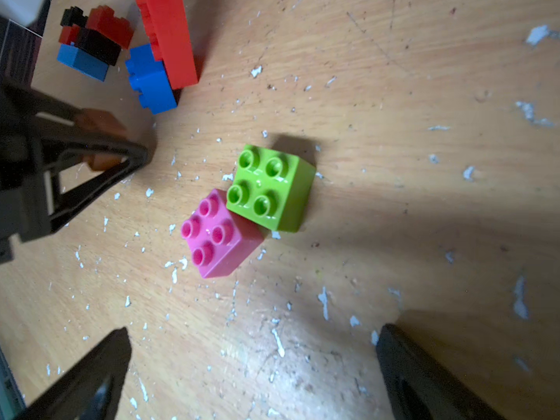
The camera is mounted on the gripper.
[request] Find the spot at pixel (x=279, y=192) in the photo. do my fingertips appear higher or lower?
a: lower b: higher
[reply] a
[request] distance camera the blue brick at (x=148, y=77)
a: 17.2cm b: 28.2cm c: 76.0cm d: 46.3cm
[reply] a
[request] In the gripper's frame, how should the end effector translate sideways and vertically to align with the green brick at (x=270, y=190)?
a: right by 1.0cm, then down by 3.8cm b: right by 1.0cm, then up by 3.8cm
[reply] b
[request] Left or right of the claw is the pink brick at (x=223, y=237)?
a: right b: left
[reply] b
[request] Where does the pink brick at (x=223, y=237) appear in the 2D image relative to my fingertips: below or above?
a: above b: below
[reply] a
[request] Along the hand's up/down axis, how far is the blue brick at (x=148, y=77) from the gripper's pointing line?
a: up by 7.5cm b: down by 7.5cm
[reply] a
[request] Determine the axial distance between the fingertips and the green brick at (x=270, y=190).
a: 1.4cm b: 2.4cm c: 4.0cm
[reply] c
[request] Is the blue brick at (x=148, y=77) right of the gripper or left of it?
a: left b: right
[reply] a
